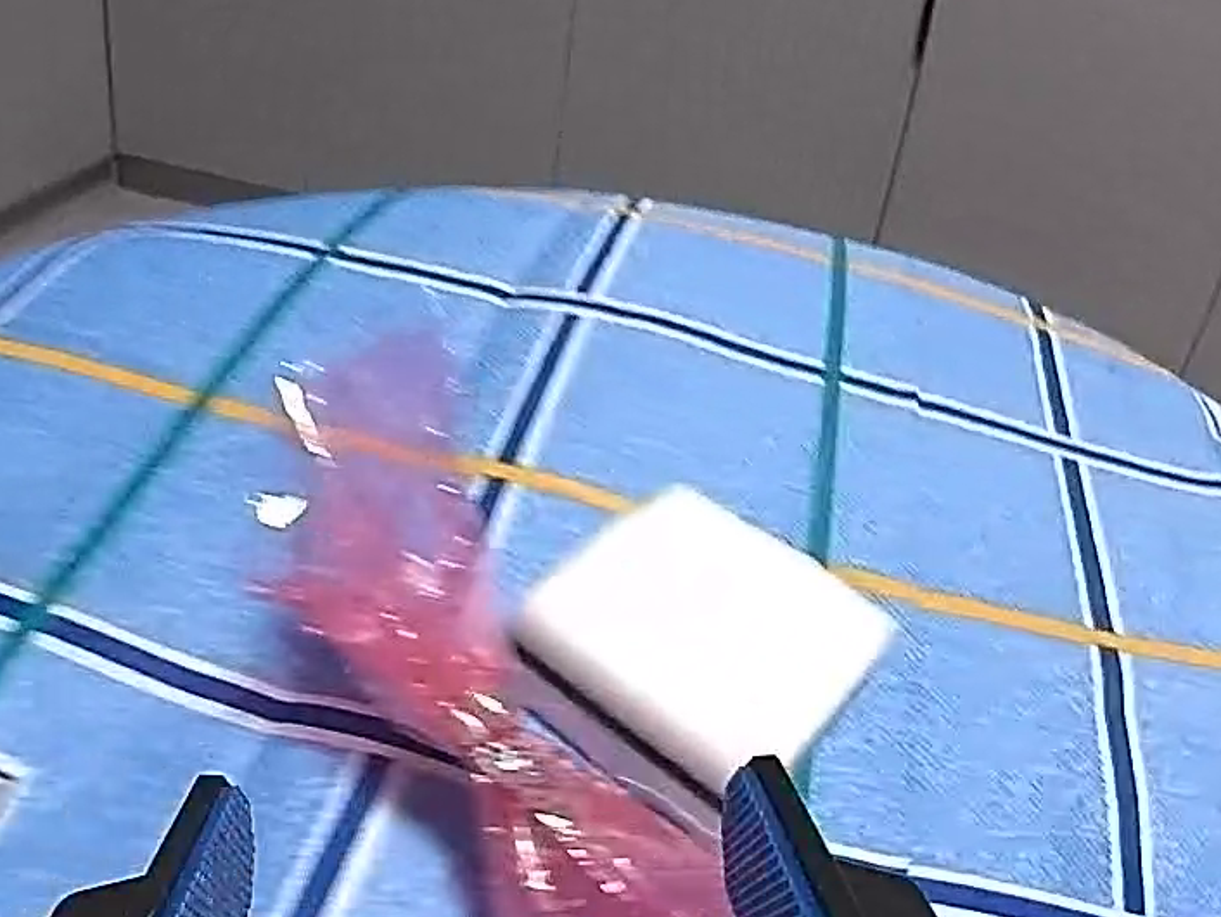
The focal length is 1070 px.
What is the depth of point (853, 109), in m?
1.137
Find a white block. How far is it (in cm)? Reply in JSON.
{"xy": [706, 632], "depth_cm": 19.1}
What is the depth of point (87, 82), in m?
1.589
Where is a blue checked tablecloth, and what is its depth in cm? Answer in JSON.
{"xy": [1182, 770], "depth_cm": 19.8}
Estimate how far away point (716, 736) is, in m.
0.176
